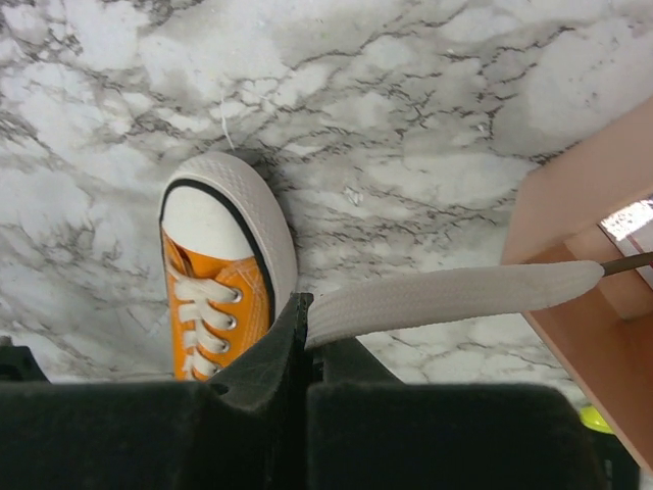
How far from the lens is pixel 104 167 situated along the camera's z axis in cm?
31.0

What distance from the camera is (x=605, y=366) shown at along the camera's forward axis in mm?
145

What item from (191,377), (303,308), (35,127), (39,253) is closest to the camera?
(303,308)

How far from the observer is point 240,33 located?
225mm

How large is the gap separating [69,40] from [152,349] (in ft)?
0.783

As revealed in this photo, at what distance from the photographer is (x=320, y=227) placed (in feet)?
0.828

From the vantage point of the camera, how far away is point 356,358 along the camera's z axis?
3.50 inches

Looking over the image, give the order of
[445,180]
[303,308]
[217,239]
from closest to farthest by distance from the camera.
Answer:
[303,308]
[445,180]
[217,239]

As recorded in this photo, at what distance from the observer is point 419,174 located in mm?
215

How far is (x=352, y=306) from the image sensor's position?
100 mm

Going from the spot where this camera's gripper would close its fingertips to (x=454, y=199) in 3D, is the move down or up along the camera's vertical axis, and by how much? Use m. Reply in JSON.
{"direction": "up", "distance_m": 0.042}

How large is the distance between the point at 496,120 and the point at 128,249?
0.891ft

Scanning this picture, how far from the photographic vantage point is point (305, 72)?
0.219m

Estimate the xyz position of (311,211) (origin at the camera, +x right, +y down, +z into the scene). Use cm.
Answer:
(-0.8, -1.9, 25.1)

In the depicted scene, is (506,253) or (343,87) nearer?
(506,253)

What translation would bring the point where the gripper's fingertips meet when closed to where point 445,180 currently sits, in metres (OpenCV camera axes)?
(0.060, -0.051, 0.062)

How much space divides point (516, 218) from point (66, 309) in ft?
1.329

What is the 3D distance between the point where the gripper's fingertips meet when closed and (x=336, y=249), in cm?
10.7

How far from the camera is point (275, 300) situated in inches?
9.93

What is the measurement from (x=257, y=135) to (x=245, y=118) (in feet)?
0.036

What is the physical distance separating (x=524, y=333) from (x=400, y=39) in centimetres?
15.6

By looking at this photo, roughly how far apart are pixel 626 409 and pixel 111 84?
1.008 ft

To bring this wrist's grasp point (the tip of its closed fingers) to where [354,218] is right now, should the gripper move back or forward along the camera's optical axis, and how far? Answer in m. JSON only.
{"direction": "forward", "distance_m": 0.091}

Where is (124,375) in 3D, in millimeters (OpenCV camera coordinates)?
(-188, 121, 413)

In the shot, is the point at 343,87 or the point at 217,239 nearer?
the point at 343,87

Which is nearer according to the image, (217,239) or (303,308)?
(303,308)

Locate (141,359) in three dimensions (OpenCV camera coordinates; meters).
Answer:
(-0.163, 0.101, 0.390)
